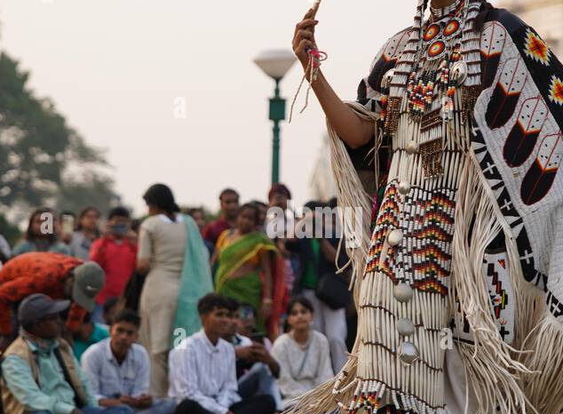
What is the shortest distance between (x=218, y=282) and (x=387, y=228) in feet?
21.8

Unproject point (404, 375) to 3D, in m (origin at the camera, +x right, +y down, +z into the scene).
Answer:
(0.40, 0.55, 4.97)

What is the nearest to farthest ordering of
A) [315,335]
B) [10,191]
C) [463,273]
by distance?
1. [463,273]
2. [315,335]
3. [10,191]

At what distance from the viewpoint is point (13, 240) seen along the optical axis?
132ft

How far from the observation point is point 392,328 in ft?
16.5

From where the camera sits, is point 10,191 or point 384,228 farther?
point 10,191

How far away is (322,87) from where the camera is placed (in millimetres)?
5193

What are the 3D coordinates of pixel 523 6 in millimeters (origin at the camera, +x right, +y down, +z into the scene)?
(8095, -6694, 51132)

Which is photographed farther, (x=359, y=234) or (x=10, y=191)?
(x=10, y=191)

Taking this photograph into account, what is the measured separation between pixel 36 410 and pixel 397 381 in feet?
14.6

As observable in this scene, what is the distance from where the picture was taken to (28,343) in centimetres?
903

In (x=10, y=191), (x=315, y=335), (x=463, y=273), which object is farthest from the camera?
(x=10, y=191)

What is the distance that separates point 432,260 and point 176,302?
6.25 metres

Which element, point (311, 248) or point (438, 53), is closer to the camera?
point (438, 53)

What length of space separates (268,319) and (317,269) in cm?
60

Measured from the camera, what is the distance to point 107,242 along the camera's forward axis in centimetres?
1277

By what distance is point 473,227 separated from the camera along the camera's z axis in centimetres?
513

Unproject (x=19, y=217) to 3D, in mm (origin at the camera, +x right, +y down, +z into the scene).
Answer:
(-10644, 421, 62149)

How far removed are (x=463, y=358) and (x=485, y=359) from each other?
0.11 m

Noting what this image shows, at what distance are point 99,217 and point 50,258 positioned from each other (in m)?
5.43

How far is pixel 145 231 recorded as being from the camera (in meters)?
11.2

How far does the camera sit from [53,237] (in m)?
12.5

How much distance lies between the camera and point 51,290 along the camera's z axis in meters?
9.46
